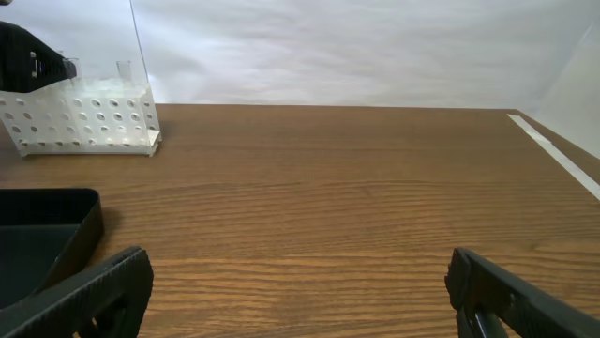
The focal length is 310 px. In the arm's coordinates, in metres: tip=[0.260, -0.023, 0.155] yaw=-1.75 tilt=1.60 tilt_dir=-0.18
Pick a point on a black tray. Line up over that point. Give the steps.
Black tray: at (51, 217)
Spot straight below the gripper: below the image
Error right in the image ≈ -0.259 m
Error up in the image ≈ 0.152 m
Image right, in the arm's axes = (cos(yaw), sin(yaw)) = (cos(-1.75), sin(-1.75)) = (-0.178, -0.984)
Image up, in the arm's axes = (-sin(yaw), cos(yaw)) = (0.984, -0.178)
Move = error right · image right + error up · image up = -0.259 · (-0.178, -0.984) + 0.152 · (0.984, -0.178) = (0.196, 0.228) m
New position = tip + move = (0.260, -0.023) + (0.196, 0.228) = (0.456, 0.205) m
Length of the move = √(0.196² + 0.228²) = 0.301 m
Already lined up (within 0.02 m)? 0.301 ≥ 0.02, so no
